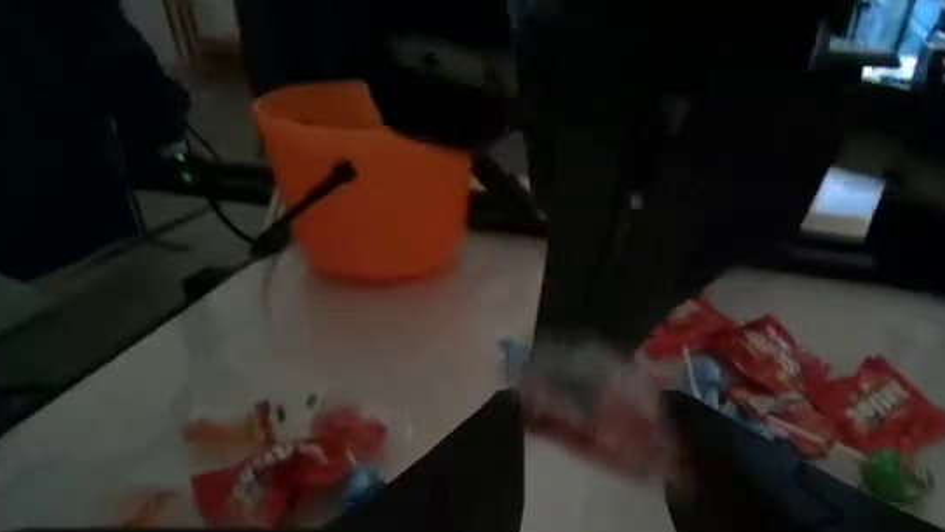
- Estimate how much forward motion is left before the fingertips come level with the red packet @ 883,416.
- 213 mm
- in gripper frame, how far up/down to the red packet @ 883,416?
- 126 mm down
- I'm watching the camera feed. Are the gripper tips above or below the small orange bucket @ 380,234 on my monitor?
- below
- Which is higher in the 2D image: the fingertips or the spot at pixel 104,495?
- the fingertips
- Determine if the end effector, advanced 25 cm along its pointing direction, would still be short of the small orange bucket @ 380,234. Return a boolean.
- true
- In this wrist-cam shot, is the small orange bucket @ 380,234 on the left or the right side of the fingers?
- left
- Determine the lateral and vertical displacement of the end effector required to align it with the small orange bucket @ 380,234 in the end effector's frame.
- 139 mm to the left, 41 mm down
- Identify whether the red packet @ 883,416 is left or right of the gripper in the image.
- right
